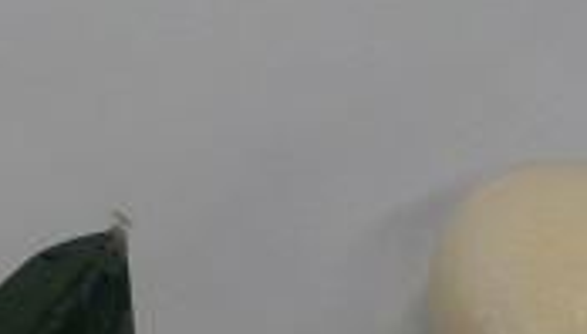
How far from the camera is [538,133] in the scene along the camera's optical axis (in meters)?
0.222

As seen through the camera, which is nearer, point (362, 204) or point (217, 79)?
point (362, 204)

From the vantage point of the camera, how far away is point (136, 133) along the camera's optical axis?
0.226 m

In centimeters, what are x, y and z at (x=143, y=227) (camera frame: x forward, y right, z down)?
(20.3, -4.1, 1.7)

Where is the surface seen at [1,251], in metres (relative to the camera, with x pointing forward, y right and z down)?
(0.199, -0.078, 0.023)

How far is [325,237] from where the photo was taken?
20.0cm

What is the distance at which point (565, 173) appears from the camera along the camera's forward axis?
166mm

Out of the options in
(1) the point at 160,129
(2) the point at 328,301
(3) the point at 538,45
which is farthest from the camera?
(3) the point at 538,45

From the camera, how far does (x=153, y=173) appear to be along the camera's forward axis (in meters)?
0.216

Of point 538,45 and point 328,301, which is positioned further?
point 538,45

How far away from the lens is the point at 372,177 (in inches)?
8.37

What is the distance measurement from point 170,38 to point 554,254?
0.153m

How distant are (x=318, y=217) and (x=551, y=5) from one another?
0.411 ft

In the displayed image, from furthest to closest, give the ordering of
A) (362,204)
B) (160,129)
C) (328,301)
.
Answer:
(160,129), (362,204), (328,301)

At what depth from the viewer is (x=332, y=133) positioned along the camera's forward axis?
224 millimetres

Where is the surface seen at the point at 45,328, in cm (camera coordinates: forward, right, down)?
(7.5, -2.5, 1.7)

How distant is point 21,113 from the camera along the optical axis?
23.3 cm

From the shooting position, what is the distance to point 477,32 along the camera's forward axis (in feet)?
0.831

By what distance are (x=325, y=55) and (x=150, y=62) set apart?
0.189 feet

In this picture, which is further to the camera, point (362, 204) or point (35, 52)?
point (35, 52)

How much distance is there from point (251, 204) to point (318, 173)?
0.022m

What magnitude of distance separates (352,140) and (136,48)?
81 mm

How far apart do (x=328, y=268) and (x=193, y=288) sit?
0.036 m
